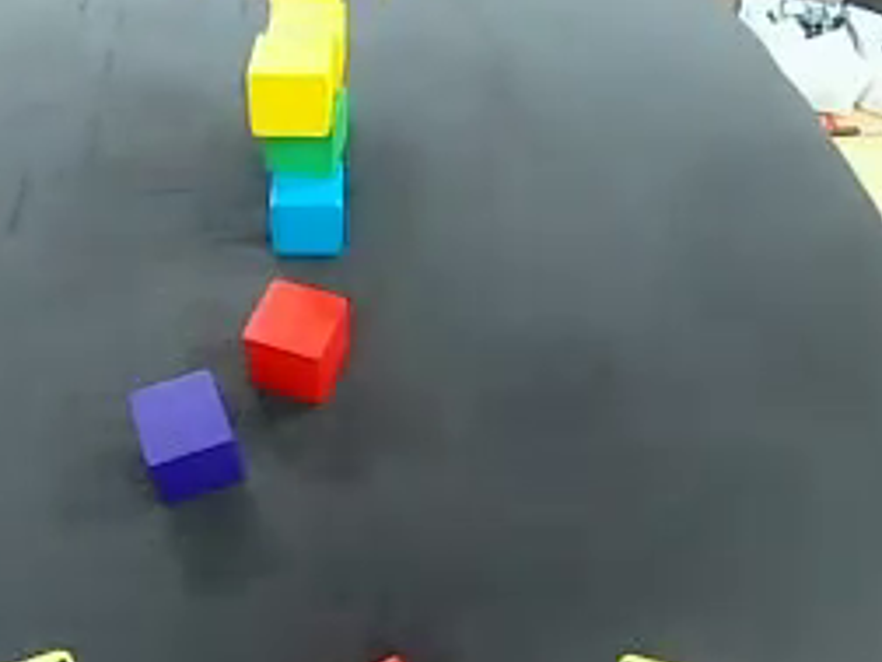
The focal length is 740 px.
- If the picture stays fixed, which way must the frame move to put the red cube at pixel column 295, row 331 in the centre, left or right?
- left
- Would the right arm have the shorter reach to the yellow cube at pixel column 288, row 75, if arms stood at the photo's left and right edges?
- no
